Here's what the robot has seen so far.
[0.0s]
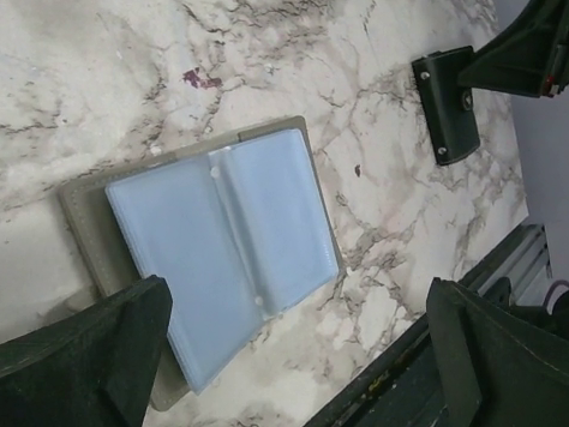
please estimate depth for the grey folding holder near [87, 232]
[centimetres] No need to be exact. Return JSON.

{"answer_cm": 19}

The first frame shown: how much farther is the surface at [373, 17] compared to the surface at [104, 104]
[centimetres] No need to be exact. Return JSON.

{"answer_cm": 18}

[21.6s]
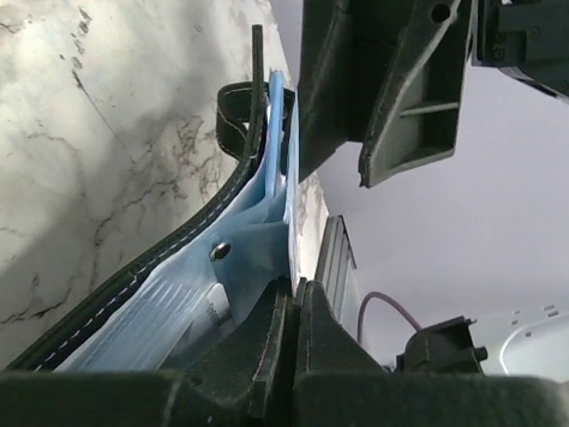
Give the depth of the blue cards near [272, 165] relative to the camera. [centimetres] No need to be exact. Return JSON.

{"answer_cm": 13}

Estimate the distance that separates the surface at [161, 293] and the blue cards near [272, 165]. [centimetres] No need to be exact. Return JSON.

{"answer_cm": 5}

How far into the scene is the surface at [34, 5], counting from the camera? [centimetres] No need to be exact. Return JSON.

{"answer_cm": 17}

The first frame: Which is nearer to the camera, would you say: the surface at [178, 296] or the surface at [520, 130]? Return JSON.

{"answer": "surface at [178, 296]"}

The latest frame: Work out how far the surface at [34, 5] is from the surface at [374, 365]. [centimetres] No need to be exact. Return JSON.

{"answer_cm": 17}

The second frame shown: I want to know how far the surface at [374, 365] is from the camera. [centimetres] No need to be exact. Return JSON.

{"answer_cm": 8}

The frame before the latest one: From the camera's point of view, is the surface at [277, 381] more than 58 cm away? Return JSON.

{"answer": false}

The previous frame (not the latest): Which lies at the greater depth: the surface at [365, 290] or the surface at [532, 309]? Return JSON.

{"answer": "surface at [532, 309]"}

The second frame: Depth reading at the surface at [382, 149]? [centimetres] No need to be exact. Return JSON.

{"answer_cm": 17}

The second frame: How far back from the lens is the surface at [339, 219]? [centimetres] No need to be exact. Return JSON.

{"answer_cm": 68}

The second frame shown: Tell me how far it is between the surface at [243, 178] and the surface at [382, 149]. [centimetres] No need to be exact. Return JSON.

{"answer_cm": 7}

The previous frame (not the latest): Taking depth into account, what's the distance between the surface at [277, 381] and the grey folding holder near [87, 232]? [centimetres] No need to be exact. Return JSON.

{"answer_cm": 14}

